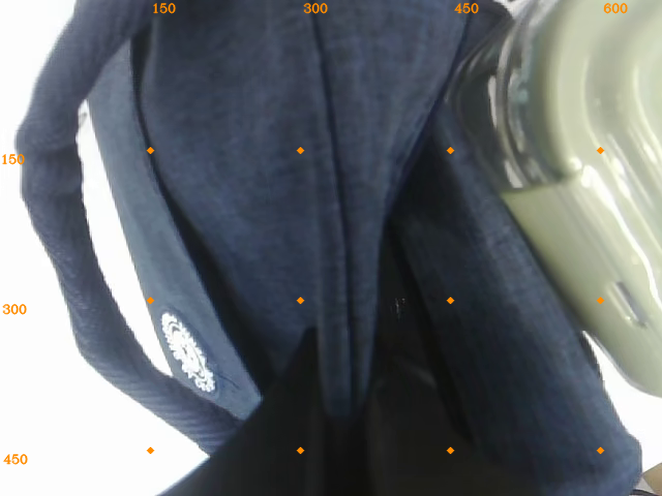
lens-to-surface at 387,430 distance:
7.6cm
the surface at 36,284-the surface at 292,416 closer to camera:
the surface at 292,416
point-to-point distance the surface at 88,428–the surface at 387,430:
27.2cm
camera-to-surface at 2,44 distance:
25.9cm
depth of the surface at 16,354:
27.9cm
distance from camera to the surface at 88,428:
29.1cm
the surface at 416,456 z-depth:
7.0cm
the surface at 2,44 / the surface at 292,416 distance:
27.0cm
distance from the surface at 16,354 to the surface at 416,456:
28.1cm
